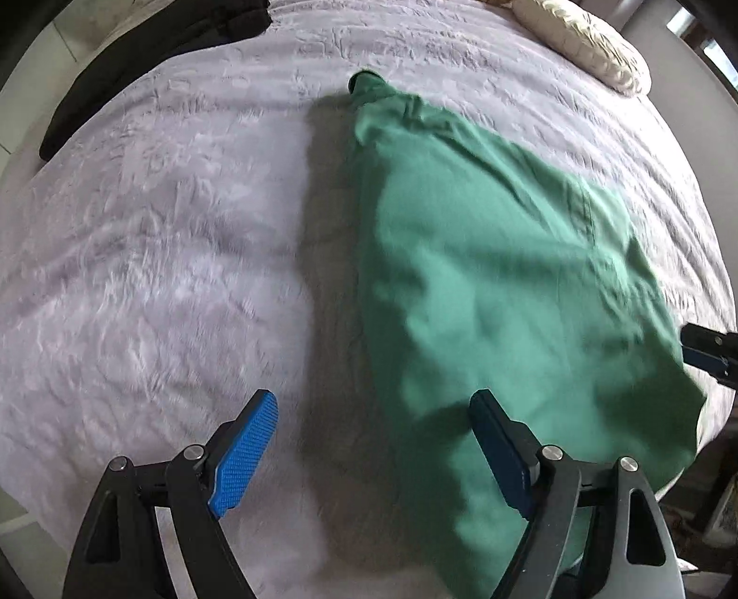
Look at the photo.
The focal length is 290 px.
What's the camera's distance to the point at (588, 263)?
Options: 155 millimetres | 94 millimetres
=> 155 millimetres
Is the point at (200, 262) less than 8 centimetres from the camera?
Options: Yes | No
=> No
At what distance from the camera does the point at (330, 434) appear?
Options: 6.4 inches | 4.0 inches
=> 6.4 inches
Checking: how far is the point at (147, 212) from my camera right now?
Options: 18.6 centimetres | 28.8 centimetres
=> 18.6 centimetres
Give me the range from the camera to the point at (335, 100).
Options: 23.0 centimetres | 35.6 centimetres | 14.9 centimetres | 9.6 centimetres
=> 23.0 centimetres
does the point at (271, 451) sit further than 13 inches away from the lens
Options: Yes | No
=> No
